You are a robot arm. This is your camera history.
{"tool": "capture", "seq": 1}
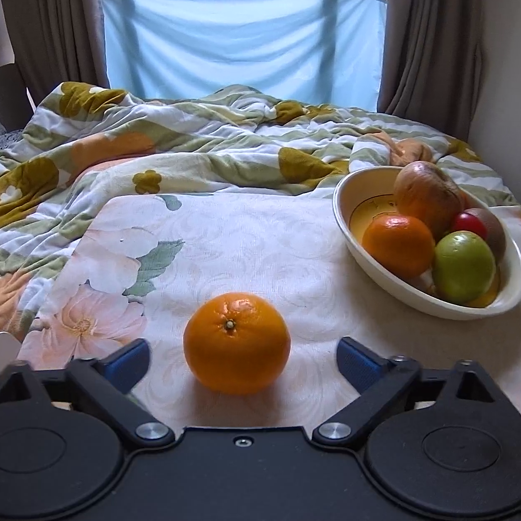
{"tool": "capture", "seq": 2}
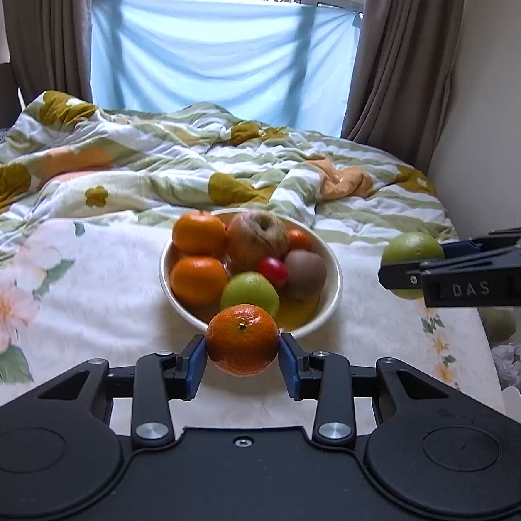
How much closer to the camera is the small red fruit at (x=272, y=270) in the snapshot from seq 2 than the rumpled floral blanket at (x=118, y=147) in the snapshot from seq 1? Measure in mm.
408 millimeters
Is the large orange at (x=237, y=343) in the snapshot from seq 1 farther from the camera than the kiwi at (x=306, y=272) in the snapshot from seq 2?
no
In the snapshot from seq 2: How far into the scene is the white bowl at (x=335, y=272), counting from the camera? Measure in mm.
about 327 millimeters
